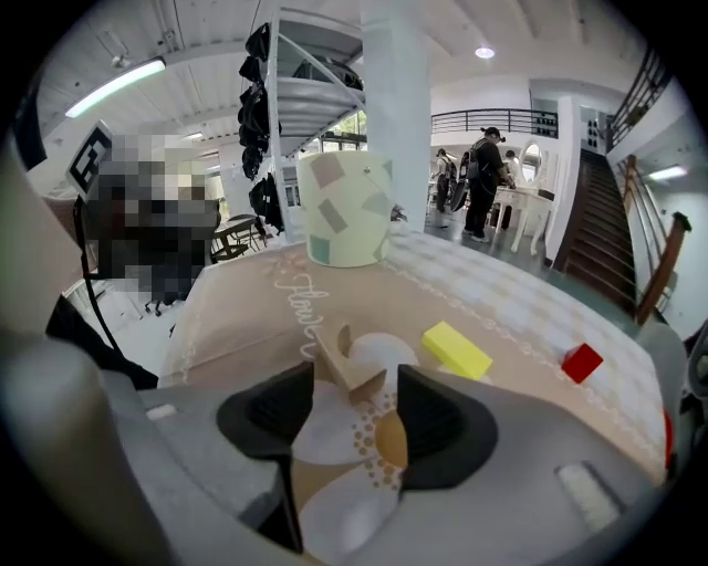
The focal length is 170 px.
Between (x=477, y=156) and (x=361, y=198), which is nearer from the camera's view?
(x=361, y=198)

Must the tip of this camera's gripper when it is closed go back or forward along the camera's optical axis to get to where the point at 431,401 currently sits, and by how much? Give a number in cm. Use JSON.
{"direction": "back", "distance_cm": 4.7}

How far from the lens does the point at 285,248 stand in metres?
0.391

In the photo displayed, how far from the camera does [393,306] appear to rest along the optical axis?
0.202 meters

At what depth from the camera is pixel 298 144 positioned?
4.777 ft

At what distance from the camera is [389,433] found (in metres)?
0.089

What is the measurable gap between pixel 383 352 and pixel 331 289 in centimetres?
12.2

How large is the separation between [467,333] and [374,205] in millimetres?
221

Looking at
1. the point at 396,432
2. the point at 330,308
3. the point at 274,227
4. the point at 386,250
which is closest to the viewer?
the point at 396,432

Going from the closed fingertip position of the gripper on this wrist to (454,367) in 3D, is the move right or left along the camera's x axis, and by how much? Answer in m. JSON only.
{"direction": "right", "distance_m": 0.091}

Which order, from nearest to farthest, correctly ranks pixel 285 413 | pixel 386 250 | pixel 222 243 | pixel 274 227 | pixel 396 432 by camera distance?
pixel 285 413
pixel 396 432
pixel 386 250
pixel 274 227
pixel 222 243

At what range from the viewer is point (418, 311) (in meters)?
0.194

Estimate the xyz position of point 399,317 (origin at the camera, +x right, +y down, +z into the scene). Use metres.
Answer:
(0.051, 0.039, 0.186)

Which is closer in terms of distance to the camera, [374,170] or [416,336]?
[416,336]

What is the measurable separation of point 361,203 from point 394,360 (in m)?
0.217

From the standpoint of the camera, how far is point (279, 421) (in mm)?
61

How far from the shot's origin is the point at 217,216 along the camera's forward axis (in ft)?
0.459

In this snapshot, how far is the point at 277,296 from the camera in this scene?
225 millimetres

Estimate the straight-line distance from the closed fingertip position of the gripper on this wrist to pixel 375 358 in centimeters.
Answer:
4.6

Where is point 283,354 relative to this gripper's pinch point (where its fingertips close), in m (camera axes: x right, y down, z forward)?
(-0.061, 0.014, 0.039)

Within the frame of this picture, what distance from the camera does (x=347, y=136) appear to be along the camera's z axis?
426.4 centimetres

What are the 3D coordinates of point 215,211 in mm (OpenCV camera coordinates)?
(-147, -75, 137)

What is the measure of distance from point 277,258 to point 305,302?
18.3 cm

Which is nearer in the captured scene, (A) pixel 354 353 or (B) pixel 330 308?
(A) pixel 354 353

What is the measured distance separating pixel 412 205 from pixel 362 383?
87.7cm

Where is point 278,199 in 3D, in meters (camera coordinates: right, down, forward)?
(-0.345, -0.375, 0.664)

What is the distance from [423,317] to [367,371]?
0.360 feet
